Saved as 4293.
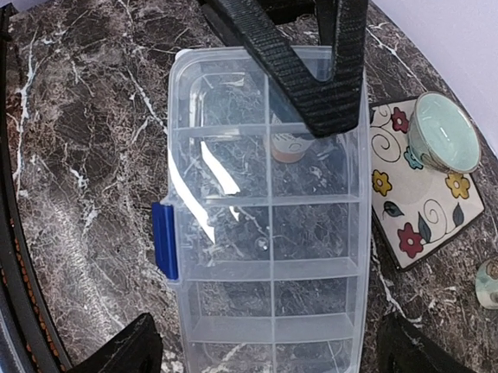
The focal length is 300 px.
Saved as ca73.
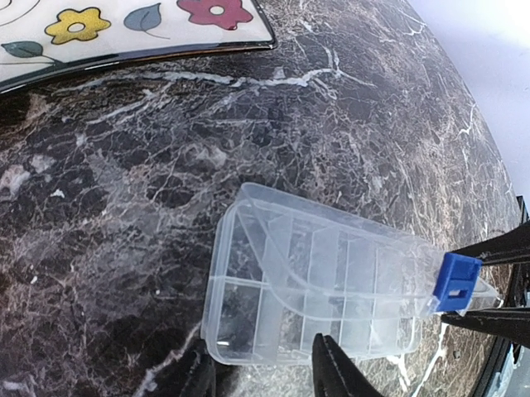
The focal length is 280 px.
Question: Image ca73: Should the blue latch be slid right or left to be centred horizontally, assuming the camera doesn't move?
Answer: left

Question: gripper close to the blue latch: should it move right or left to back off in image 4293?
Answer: right

